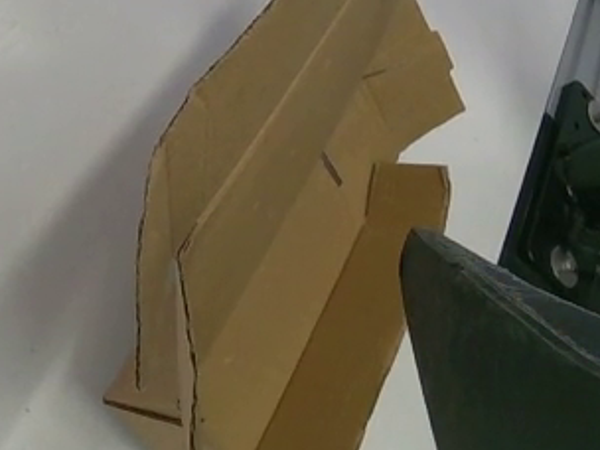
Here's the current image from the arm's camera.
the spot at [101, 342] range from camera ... 33.3 cm
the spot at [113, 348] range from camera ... 33.5 cm
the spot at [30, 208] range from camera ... 32.5 cm
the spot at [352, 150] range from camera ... 43.7 cm
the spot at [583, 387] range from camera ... 8.3 cm
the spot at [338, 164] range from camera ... 42.8 cm
